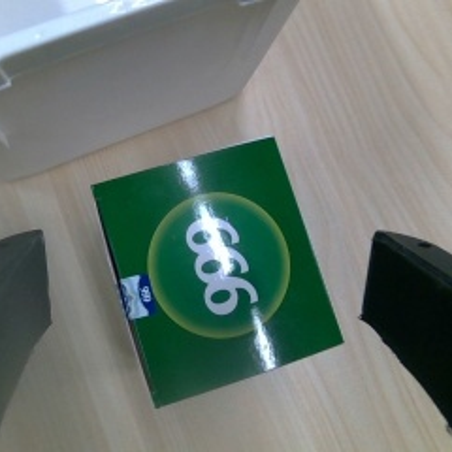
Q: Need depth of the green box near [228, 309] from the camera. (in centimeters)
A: about 15.1 centimeters
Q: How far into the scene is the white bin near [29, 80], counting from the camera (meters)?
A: about 0.125 meters
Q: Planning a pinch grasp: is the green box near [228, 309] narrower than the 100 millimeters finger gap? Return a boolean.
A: true
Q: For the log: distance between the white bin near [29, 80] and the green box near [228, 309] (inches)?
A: about 4.1 inches
